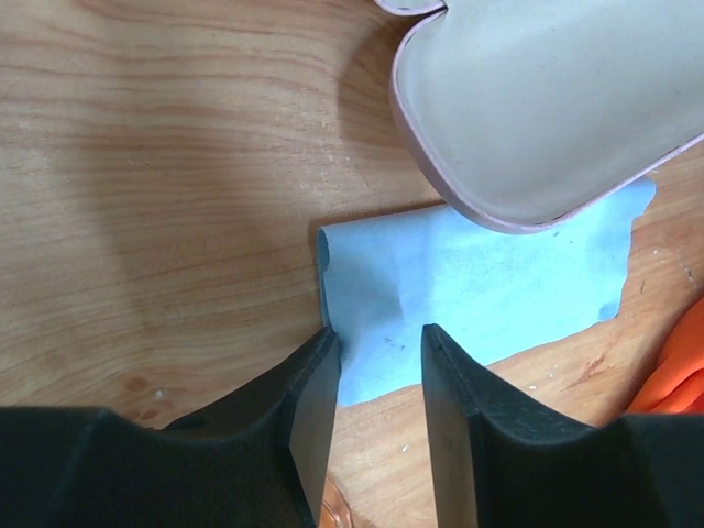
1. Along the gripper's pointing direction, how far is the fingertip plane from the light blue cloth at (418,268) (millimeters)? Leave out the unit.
18
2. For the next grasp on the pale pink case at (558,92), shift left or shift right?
right
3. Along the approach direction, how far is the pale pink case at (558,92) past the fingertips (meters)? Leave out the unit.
0.046
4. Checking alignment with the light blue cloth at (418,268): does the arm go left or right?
right
